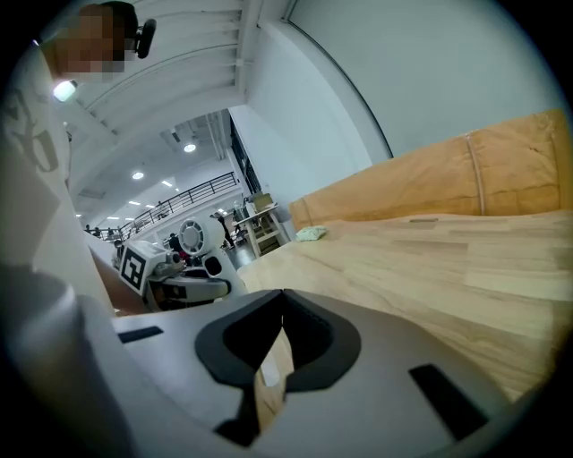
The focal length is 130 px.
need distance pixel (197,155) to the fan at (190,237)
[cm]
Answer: 705.4cm
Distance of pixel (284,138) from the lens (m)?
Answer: 1.238m
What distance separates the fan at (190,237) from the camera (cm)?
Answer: 17.5cm
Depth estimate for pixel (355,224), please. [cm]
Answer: 72.2cm
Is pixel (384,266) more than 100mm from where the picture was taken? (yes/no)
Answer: yes
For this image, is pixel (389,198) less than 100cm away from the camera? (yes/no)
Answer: yes
